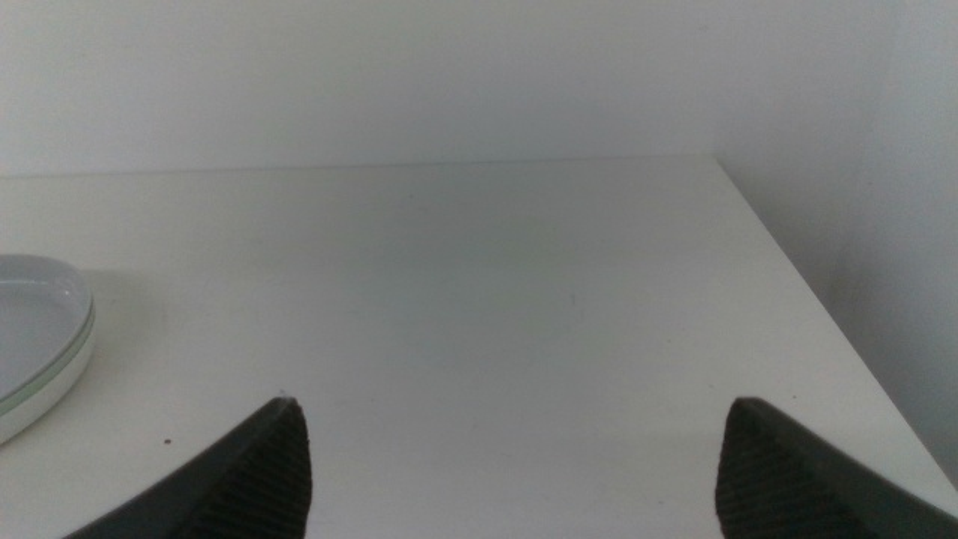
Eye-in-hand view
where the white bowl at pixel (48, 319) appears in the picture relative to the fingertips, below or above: Above.
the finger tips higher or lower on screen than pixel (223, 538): Higher.
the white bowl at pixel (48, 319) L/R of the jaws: Left.
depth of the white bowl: 42.8 centimeters.
